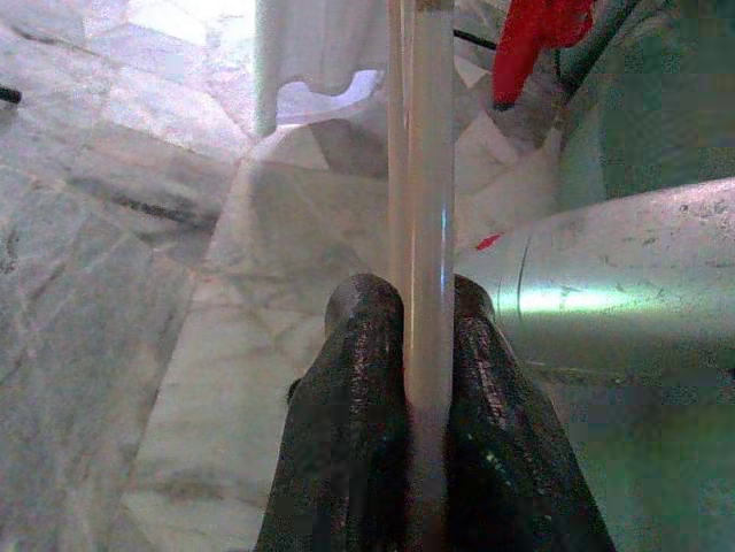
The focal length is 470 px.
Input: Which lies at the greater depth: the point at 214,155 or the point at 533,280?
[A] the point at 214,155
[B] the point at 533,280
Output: [A] the point at 214,155
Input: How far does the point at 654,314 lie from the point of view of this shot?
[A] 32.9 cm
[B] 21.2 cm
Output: [B] 21.2 cm
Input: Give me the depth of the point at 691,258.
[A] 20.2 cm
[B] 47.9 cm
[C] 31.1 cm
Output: [A] 20.2 cm
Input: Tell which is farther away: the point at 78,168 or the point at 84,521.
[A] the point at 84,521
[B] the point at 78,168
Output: [B] the point at 78,168
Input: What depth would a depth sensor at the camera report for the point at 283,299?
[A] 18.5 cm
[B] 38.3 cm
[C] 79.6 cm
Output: [C] 79.6 cm
